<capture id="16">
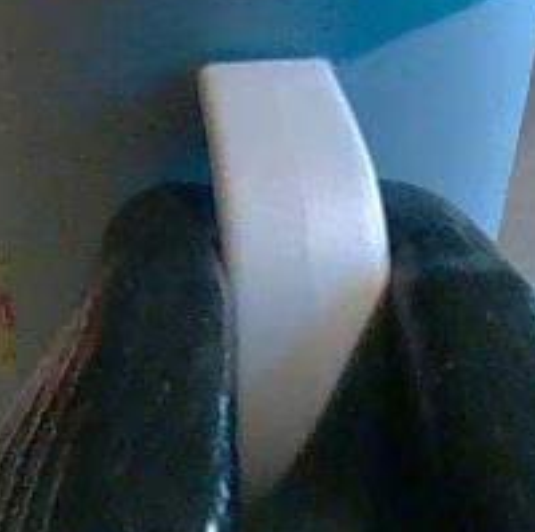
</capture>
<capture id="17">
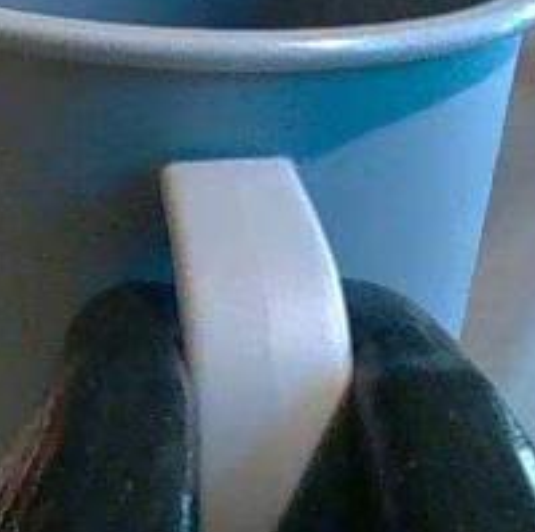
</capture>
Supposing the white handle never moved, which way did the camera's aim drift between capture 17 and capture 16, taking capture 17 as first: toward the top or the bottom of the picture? the bottom
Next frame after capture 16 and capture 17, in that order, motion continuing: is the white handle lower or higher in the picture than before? lower
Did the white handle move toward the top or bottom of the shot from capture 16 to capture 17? bottom
